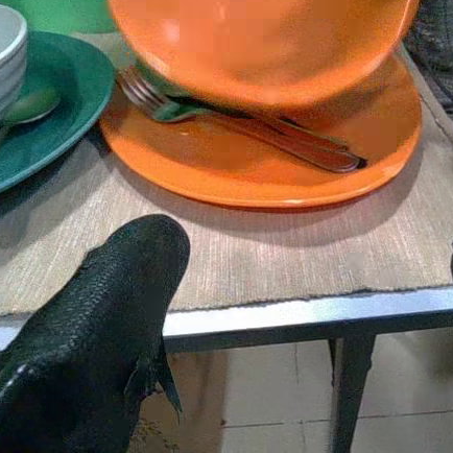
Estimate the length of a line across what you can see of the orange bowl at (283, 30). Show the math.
True size ≈ 16.8 cm
Endpoints: (120, 30), (406, 30)
Size in the image = 406 − 120 = 286 px
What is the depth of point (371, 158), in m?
0.26
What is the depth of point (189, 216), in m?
0.24
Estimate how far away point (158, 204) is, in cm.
24.8
